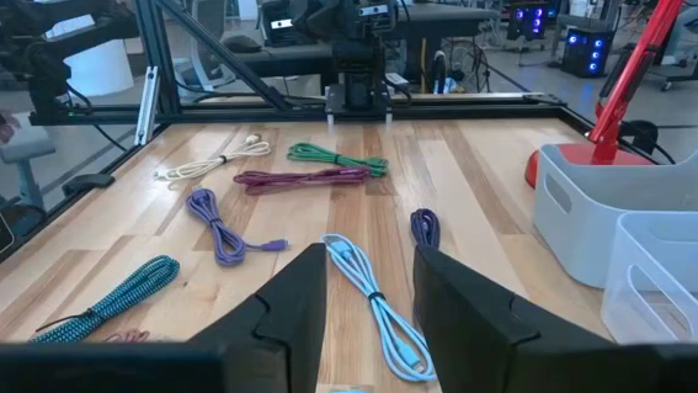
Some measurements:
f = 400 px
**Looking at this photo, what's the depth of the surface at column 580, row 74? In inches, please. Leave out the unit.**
168.8

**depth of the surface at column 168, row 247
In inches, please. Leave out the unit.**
15.8

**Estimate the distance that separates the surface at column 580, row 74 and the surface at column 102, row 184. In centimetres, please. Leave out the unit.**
483.1

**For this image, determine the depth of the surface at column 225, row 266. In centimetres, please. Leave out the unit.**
37.2

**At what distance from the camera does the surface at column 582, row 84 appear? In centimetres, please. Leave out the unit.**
390.5

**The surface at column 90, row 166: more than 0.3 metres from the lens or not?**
Yep.

